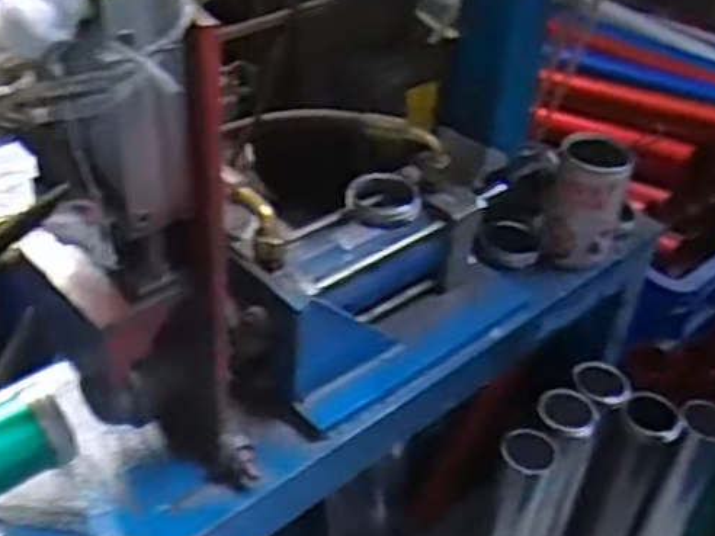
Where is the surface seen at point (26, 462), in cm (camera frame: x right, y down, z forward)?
(-20.3, 11.9, 52.3)

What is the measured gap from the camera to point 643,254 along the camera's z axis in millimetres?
882

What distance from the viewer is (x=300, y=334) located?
59.9cm

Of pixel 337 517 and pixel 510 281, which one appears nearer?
pixel 510 281

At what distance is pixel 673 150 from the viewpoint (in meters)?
1.04

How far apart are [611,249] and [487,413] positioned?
12.05 inches

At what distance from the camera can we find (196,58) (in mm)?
424

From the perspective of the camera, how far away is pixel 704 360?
0.92 meters

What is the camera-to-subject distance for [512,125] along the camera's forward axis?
0.84 meters

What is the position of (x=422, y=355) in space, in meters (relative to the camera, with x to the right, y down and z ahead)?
(0.052, 0.070, 0.691)

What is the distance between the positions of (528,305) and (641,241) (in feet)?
0.60

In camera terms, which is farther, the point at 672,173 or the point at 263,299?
the point at 672,173

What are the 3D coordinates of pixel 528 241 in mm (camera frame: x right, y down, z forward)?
(162, -25, 827)

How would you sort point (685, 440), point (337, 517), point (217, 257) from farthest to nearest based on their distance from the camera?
point (337, 517), point (685, 440), point (217, 257)

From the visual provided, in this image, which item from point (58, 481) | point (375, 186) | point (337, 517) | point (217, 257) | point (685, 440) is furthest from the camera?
point (337, 517)

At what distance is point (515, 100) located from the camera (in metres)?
0.82

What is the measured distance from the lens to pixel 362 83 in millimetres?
828

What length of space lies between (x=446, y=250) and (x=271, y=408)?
0.657 ft

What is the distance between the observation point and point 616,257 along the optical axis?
2.730 feet

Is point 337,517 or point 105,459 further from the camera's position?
point 337,517

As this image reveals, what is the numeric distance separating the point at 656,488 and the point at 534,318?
28.3 centimetres

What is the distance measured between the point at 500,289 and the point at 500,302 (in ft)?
0.06

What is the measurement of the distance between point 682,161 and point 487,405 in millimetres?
373
